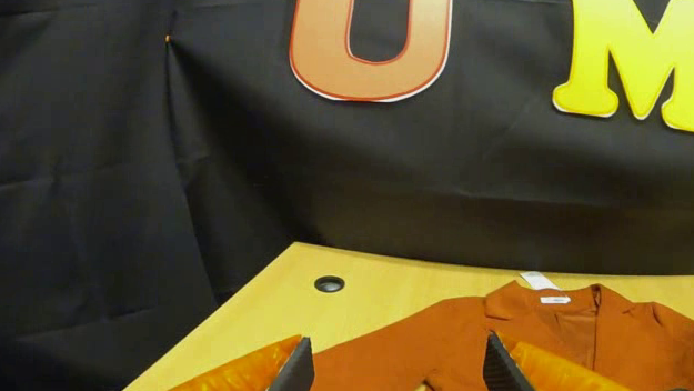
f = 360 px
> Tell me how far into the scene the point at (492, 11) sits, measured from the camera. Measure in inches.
18.2 in
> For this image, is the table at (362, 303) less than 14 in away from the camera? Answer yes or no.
no
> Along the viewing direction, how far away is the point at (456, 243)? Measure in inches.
24.6 in
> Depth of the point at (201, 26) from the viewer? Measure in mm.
600 mm
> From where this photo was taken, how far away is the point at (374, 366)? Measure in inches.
15.4 in
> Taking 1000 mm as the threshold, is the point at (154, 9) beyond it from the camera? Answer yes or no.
no
